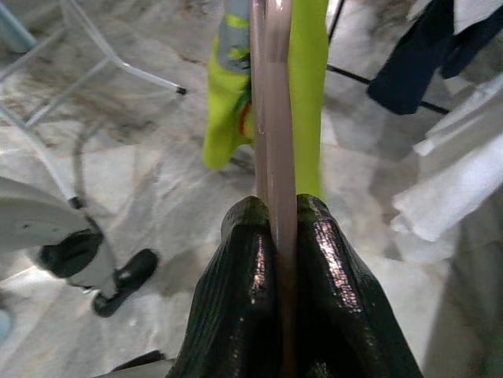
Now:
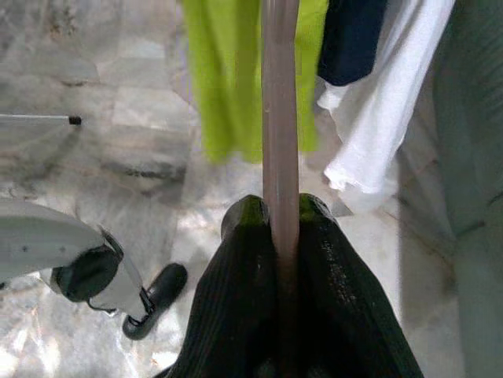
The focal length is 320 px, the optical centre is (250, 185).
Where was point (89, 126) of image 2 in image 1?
[191, 99]
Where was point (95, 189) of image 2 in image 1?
[180, 154]
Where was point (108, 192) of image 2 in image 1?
[190, 161]
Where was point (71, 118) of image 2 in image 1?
[178, 87]
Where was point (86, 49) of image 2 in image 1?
[209, 33]
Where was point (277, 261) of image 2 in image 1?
on the gripper
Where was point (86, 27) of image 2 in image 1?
[214, 14]
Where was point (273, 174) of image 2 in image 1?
moved
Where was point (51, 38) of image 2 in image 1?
[181, 15]
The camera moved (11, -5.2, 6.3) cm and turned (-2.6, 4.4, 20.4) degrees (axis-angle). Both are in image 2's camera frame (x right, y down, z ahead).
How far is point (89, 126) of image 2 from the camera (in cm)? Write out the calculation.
In image 1: (191, 99)
Lens distortion: small
Corrected for the turn = (191, 99) rotated by (2.6, -4.4, -20.4) degrees = (135, 113)
Disparity in x = 135 - 89 = 46 px
Pixels from centre = 135 - 250 = -115 px
Depth = (focal length * move right - pixels from centre * move ahead) / disparity = (320 * 11 - (-115) * 6.3) / 46 = (3520 - (-724.5)) / 46 = 4244.5 / 46 = 92.3 cm
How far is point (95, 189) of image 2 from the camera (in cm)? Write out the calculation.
In image 1: (180, 154)
Lens distortion: small
Corrected for the turn = (180, 154) rotated by (2.6, -4.4, -20.4) degrees = (145, 170)
Disparity in x = 145 - 95 = 50 px
Pixels from centre = 145 - 250 = -105 px
Depth = (focal length * move right - pixels from centre * move ahead) / disparity = (320 * 11 - (-105) * 6.3) / 50 = (3520 - (-661.5)) / 50 = 4181.5 / 50 = 83.6 cm
